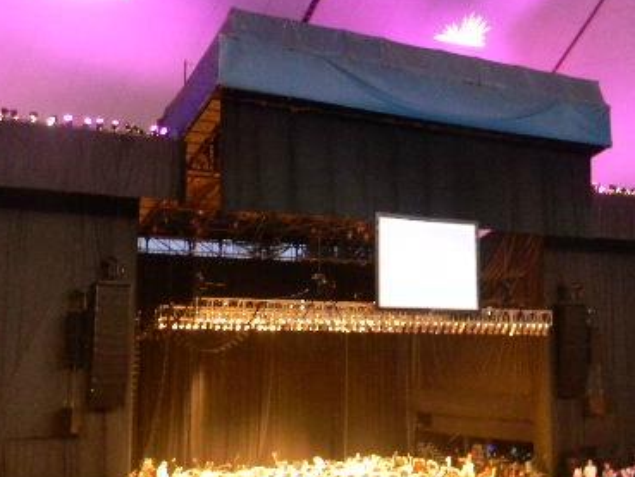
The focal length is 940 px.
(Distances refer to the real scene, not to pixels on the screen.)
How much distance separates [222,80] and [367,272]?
8.80 metres

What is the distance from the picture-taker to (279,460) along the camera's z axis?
21539 mm

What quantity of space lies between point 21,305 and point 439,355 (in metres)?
11.3

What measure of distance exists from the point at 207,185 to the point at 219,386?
5.74 meters

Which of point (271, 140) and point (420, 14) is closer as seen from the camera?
point (271, 140)

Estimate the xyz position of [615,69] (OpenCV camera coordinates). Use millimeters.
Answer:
(6756, -3824, 20782)

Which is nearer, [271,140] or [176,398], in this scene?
[271,140]

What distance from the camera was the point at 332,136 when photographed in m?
15.8

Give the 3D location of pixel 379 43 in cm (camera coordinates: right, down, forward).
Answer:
(105, -331, 1576)

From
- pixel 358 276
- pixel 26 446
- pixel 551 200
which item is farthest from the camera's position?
pixel 358 276

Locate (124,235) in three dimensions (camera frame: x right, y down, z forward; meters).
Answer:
(-3.10, -0.06, 15.26)

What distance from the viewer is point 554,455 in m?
18.4

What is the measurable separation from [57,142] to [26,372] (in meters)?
3.50

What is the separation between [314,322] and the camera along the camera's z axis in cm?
1706

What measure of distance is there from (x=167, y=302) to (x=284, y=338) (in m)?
3.46

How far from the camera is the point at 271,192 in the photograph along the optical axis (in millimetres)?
14968

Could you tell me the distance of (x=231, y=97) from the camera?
1469 centimetres

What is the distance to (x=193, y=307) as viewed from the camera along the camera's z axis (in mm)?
16972

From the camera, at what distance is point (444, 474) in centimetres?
1902

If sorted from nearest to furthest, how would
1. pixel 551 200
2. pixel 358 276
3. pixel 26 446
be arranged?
pixel 26 446, pixel 551 200, pixel 358 276

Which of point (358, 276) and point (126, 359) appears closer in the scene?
point (126, 359)

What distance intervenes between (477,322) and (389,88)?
5098 millimetres

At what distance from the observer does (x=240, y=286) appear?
20.6 metres
